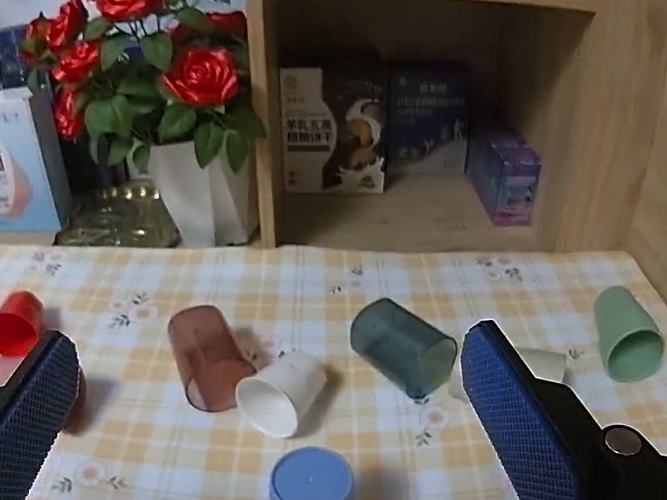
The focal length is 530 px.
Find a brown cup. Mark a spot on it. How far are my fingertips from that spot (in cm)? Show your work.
Where the fingertips would meet: at (269, 343), depth ≈ 12.9 cm
Brown cup: at (208, 357), depth ≈ 45.5 cm
Ahead = object depth − fingertip depth = 45.5 − 12.9 = 32.6 cm
Right of the fingertips ≈ -5.2 cm
Down from the fingertips ≈ 10.5 cm
Total distance = √(ahead² + right² + down²) = √(32.6² + (-5.2)² + 10.5²) = 34.6 cm
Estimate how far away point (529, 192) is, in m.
0.750
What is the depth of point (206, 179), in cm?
68.5
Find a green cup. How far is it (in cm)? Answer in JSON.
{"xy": [626, 334], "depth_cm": 43.3}
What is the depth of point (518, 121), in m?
0.814
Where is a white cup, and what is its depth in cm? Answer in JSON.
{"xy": [283, 393], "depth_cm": 42.4}
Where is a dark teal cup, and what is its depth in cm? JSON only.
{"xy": [403, 346], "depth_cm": 46.5}
